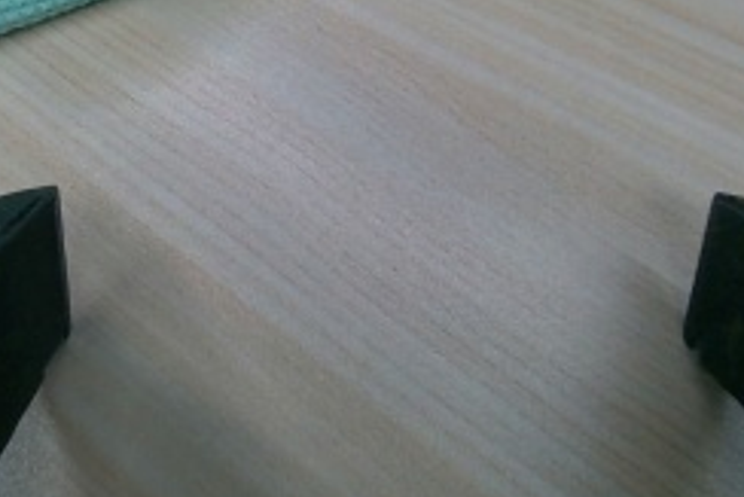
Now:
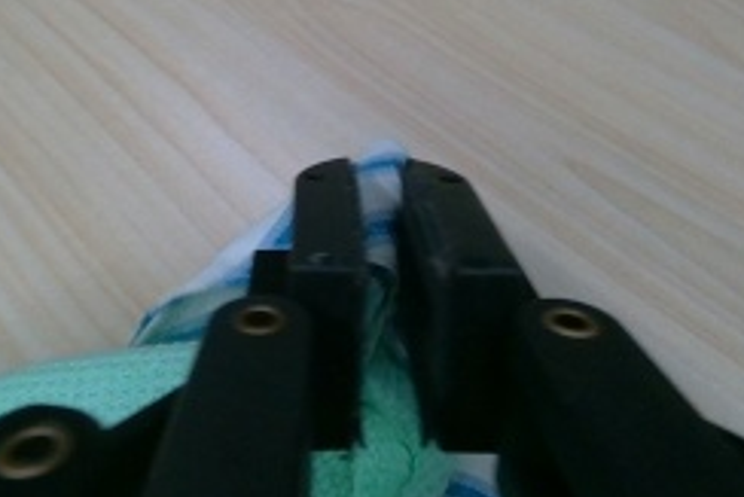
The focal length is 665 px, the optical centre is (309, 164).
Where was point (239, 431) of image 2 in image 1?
on the gripper
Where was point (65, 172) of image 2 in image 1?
out of view
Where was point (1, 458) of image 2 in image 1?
on the gripper
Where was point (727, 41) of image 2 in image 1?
out of view
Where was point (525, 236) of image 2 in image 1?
out of view
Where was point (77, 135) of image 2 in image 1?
out of view
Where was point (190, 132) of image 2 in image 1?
out of view
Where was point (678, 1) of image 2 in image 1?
out of view
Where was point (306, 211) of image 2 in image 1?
on the gripper
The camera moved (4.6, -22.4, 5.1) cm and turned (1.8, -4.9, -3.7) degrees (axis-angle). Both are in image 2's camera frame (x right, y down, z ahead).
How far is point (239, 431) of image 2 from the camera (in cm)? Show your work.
Match in image 1: it moves with the camera, so can't triangulate
Depth by eye ≈ 5.4 cm
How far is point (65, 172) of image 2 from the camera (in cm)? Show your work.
Match in image 1: out of view, so can't triangulate
Depth by eye ≈ 18.7 cm
